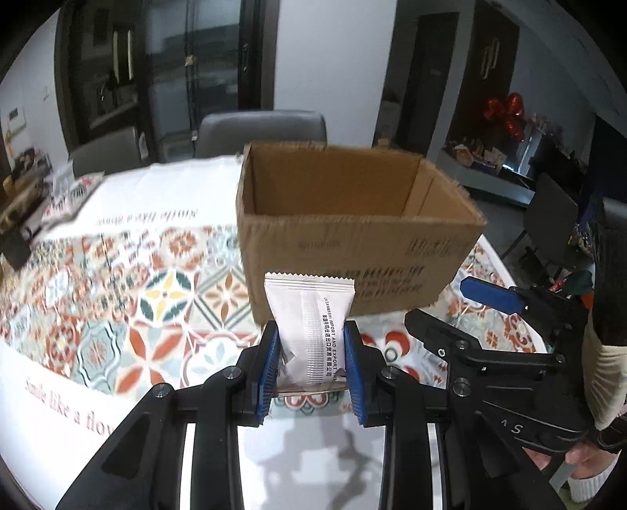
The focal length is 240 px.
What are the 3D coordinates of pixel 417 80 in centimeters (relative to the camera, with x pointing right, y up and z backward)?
(140.1, 245.4, -223.0)

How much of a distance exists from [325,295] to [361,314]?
16.4cm

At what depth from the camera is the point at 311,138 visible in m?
0.599

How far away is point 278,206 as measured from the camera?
31.4cm

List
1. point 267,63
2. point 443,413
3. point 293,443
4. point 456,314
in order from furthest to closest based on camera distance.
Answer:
point 267,63 > point 456,314 > point 293,443 > point 443,413

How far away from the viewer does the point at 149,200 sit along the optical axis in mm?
427

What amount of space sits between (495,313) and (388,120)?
347.4 centimetres

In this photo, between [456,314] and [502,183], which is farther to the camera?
[502,183]

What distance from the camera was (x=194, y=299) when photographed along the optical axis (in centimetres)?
28.1

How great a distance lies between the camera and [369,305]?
0.868 ft

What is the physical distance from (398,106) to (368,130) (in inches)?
88.75

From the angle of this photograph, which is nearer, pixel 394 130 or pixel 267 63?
pixel 267 63

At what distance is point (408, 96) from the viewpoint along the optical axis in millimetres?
2521

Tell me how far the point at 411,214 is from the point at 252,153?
23.5 centimetres

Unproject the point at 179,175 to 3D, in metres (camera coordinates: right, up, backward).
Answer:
(-0.323, 0.225, -0.500)

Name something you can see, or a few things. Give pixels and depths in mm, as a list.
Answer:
- upright white snack packet (310, 326): 113 mm
- open cardboard box (353, 243): 182 mm
- patterned tabletop (118, 275): 291 mm

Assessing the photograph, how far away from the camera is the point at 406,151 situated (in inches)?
112.10

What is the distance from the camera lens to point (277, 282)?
0.435ft
